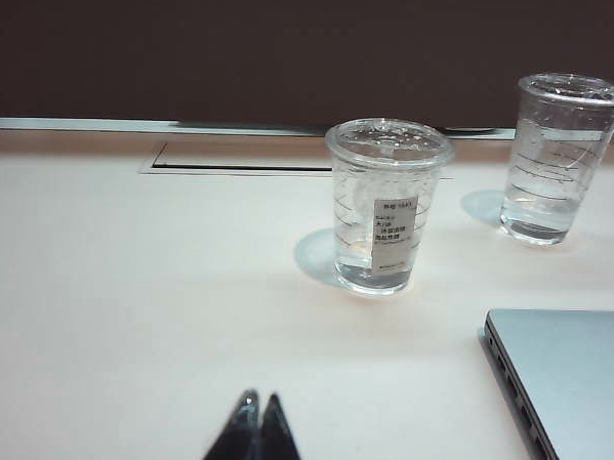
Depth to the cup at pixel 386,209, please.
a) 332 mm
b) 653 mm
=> a)
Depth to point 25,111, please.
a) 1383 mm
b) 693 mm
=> b)
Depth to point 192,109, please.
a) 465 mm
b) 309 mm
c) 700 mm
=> c)
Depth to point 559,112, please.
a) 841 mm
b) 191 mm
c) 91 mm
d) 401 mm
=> d)
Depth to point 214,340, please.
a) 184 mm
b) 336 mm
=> b)
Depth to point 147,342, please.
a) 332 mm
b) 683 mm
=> a)
